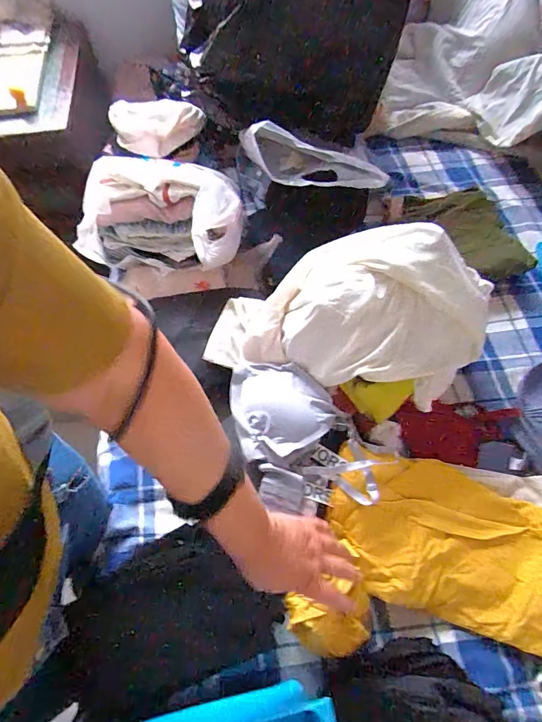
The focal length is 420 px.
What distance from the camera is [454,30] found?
1.064 metres

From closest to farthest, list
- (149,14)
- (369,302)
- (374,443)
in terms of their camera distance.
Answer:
(369,302), (374,443), (149,14)

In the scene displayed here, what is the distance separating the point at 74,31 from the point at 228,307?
0.952 m

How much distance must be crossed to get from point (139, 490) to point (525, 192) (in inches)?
40.29

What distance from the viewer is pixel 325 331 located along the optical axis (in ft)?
1.881

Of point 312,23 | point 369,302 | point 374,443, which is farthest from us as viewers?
point 312,23

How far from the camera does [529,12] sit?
0.993 meters

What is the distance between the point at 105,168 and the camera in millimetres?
716

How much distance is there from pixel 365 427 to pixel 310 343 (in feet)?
0.481

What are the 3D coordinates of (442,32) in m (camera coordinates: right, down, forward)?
(0.439, -0.840, 1.074)

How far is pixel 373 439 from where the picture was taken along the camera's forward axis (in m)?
0.602

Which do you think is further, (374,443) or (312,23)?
(312,23)

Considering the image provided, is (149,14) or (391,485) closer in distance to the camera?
(391,485)

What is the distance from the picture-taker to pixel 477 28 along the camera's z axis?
3.559 ft

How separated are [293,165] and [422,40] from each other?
0.651 m

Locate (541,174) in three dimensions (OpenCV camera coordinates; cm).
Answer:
(61.0, -41.9, 94.7)

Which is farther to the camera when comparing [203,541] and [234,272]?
[234,272]

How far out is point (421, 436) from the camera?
722 mm

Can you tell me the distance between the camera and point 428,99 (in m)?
1.085

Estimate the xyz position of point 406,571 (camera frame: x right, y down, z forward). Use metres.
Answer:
(0.176, 0.273, 0.546)

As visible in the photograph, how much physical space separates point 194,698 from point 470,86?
138.8 centimetres

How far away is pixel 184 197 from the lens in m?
0.726

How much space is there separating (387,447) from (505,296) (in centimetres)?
44.0
